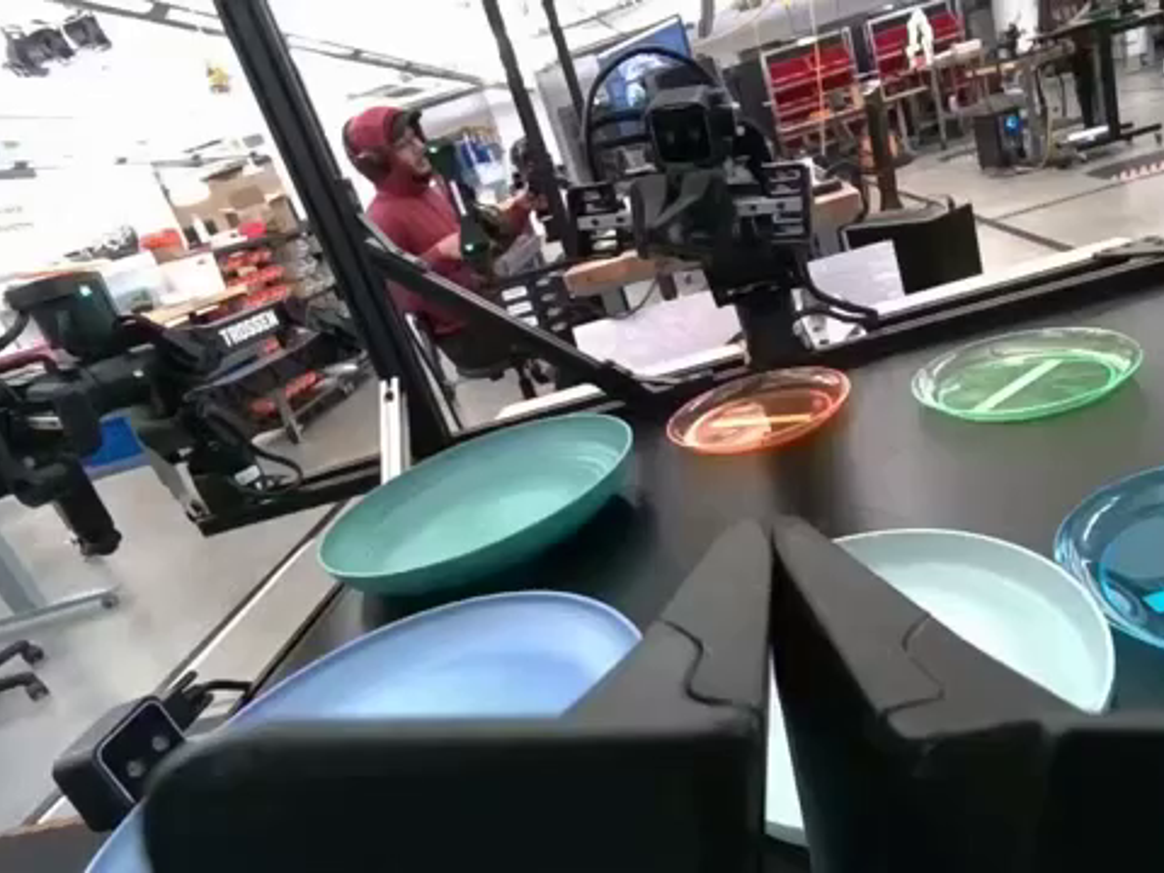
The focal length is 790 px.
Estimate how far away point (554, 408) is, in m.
0.813
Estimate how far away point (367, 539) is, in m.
0.612
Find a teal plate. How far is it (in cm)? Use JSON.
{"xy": [503, 495], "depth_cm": 66.5}
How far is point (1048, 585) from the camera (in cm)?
35.3
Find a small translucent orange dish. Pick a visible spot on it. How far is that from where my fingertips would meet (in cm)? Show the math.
Where the fingertips would meet: at (771, 574), depth ≈ 10.9 cm
Small translucent orange dish: at (755, 413), depth ≈ 66.2 cm
Ahead = object depth − fingertip depth = 66.2 − 10.9 = 55.3 cm
Right of the fingertips ≈ 4.0 cm
Down from the fingertips ≈ -4.0 cm
Total distance = √(ahead² + right² + down²) = √(55.3² + 4.0² + (-4.0)²) = 55.6 cm
